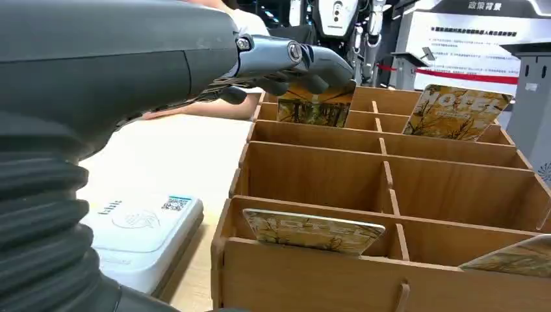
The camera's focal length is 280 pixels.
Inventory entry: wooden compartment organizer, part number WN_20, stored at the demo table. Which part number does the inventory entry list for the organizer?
The part number listed is WN_20.
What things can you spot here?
Robotic hand, wooden divided box, printed cards, white device, table, background sign
what is distance of the point at (292, 98) to the camera
In centimeters, please.
~18.6 cm
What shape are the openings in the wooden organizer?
The openings are rectangular.
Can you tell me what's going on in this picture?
A dark robotic hand reaches over a divided wooden box holding several printed cards, with a white device on the table beside it and more robotic equipment in the background.
The card at (312, 231) closer than 26 cm to the lens?
Yes
Give me the range from the camera to the point at (307, 99). In centimeters, please.
~18.5 cm
